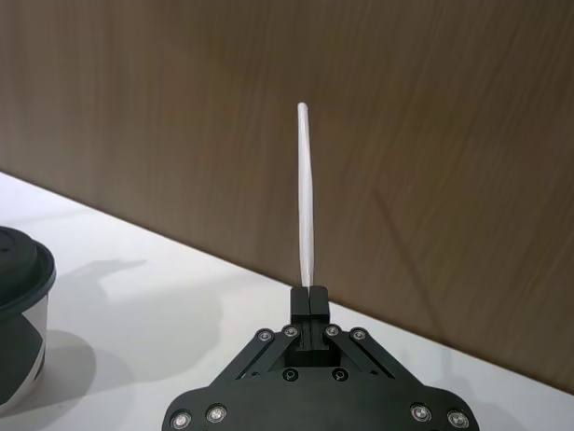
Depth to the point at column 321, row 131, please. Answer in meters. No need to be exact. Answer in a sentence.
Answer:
The z-distance from the camera to the point at column 321, row 131 is 0.34 m.
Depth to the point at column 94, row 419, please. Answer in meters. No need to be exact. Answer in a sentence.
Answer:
The z-distance from the camera to the point at column 94, row 419 is 0.24 m.
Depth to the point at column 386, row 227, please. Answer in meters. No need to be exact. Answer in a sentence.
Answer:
The z-distance from the camera to the point at column 386, row 227 is 0.35 m.
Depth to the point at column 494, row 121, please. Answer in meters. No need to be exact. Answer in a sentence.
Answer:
The z-distance from the camera to the point at column 494, row 121 is 0.28 m.
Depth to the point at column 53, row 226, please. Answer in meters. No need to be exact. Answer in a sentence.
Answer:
The z-distance from the camera to the point at column 53, row 226 is 0.41 m.
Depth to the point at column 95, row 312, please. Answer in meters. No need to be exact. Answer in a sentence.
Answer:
The z-distance from the camera to the point at column 95, row 312 is 0.32 m.
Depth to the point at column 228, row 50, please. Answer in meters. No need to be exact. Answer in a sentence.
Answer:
The point at column 228, row 50 is at a depth of 0.34 m.
